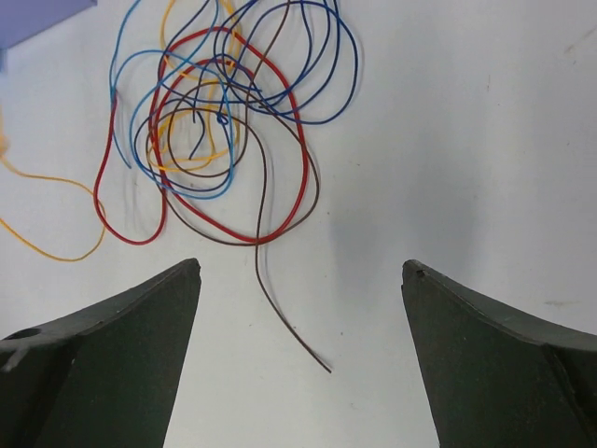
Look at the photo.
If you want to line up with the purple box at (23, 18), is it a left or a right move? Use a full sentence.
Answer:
The purple box lies to the gripper's left.
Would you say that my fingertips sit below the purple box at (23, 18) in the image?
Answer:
Yes.
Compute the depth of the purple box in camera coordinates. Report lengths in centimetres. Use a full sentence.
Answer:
Looking through the camera, the purple box is about 36.6cm away.
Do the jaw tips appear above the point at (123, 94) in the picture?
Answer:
No.
